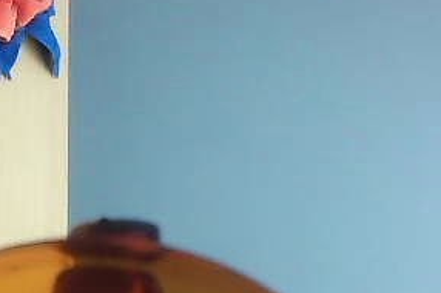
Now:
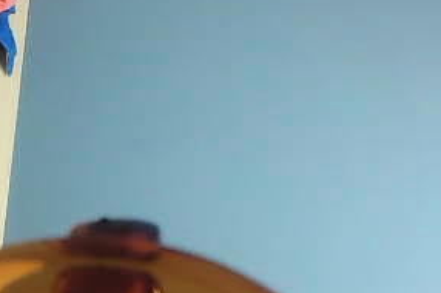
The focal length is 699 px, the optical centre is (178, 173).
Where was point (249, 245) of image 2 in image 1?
[317, 228]
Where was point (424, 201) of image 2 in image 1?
out of view
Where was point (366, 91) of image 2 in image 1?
[423, 58]
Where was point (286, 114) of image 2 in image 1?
[341, 92]
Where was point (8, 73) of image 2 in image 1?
[55, 75]
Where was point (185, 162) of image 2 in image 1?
[244, 151]
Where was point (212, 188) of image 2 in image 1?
[273, 175]
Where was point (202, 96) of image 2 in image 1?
[254, 83]
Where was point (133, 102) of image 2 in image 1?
[185, 98]
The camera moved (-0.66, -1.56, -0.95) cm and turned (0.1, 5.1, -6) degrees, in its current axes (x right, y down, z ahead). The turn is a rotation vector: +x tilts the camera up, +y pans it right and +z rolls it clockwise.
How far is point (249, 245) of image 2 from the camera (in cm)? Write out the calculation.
Match in image 1: (317, 228)
Lens distortion: small
With the camera's turn undone = (317, 228) rotated by (-0.1, -5.1, 6) degrees = (247, 239)
Disparity in y = 239 - 245 = -6 px, too small to triangulate
Depth by eye ~ 188.2 cm
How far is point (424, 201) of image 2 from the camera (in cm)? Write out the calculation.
Match in image 1: out of view, so can't triangulate
Depth by eye ~ 183.7 cm
